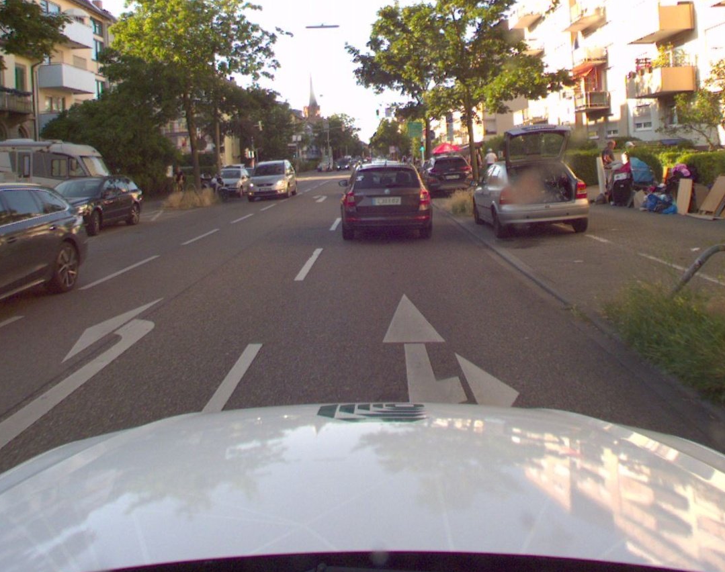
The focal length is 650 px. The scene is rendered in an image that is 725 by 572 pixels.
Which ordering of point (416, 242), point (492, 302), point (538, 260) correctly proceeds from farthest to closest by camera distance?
point (416, 242) → point (538, 260) → point (492, 302)

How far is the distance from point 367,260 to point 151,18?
1676cm

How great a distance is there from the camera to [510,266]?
9.04 meters

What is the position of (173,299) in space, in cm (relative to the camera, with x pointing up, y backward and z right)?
(-11, -745, -211)

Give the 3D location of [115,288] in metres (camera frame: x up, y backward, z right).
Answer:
(0.00, -8.65, -3.21)

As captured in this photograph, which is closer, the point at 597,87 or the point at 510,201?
the point at 510,201

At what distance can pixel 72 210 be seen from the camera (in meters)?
8.85

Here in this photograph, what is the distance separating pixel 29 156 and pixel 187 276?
20442 millimetres

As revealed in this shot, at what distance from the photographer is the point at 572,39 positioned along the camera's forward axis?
42509 millimetres

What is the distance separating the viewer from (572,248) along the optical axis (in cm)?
1020

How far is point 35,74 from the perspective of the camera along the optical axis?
1357 inches

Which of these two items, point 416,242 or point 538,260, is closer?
point 538,260

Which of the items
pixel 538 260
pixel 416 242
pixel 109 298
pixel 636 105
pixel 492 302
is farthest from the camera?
pixel 636 105

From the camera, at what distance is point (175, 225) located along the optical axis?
17.9 m

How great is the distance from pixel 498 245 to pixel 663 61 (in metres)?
21.7

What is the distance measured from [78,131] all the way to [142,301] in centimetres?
2614

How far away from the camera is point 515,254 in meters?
10.0

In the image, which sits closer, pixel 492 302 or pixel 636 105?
pixel 492 302

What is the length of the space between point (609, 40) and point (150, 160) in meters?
27.4

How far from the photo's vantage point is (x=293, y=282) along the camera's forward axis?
27.6 feet

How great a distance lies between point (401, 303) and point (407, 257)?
3166 millimetres

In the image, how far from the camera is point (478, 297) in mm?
7219

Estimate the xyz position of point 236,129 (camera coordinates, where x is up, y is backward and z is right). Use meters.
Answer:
(12.09, -49.98, -9.98)
